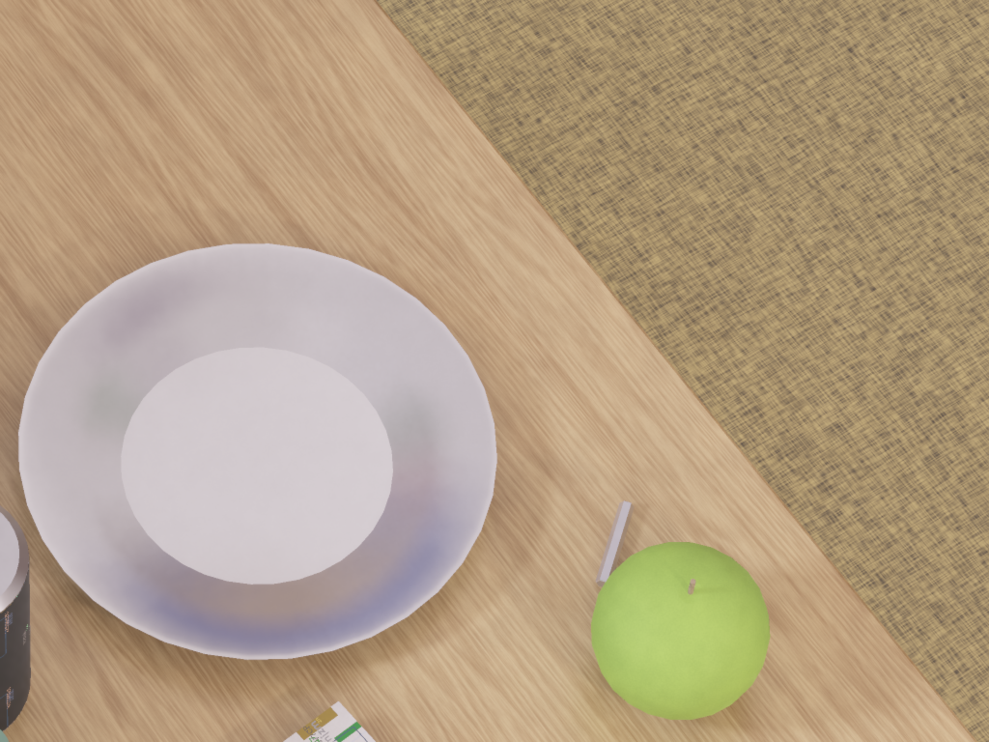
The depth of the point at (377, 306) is two hundred nine centimetres.
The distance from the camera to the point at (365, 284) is two hundred nine centimetres.
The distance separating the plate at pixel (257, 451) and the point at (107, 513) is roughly eight centimetres.
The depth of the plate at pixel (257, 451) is two hundred six centimetres.
